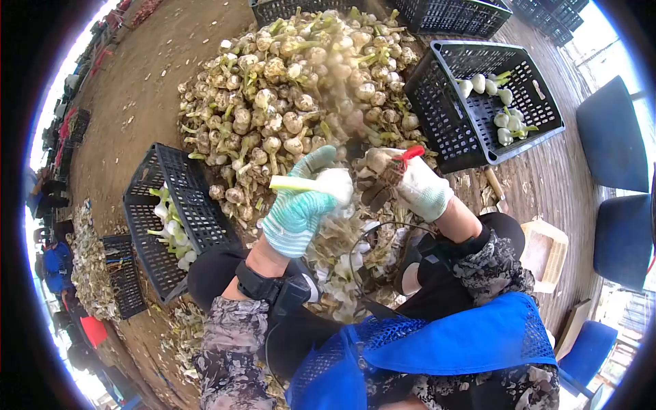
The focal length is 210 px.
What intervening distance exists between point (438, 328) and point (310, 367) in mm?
175

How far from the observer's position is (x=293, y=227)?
8.71 inches

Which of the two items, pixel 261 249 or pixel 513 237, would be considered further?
pixel 513 237

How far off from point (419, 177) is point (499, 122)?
1.776 feet

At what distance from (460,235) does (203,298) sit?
37.1 cm

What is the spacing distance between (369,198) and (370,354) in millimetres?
200

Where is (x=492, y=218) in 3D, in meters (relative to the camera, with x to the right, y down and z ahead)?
(0.276, 0.016, 0.331)

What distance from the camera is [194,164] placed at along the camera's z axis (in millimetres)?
605

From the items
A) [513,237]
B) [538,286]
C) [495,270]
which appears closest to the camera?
[495,270]

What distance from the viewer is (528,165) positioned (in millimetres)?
559

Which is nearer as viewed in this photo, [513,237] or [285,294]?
[285,294]

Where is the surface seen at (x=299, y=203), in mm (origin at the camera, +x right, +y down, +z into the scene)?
(-50, -6, 218)

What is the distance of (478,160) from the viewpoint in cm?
36.9

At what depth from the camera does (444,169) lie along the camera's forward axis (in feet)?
1.717

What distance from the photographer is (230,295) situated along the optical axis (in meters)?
0.226

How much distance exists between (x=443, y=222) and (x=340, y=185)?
140mm

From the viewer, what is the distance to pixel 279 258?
250mm

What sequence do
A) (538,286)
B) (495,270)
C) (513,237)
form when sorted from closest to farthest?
(495,270), (513,237), (538,286)

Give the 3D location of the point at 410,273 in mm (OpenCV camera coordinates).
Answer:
(182, 183, 564)

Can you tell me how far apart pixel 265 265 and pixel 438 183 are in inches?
9.07

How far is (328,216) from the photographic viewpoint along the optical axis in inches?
24.46

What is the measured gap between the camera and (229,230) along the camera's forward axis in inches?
24.74

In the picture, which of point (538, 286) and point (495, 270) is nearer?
point (495, 270)
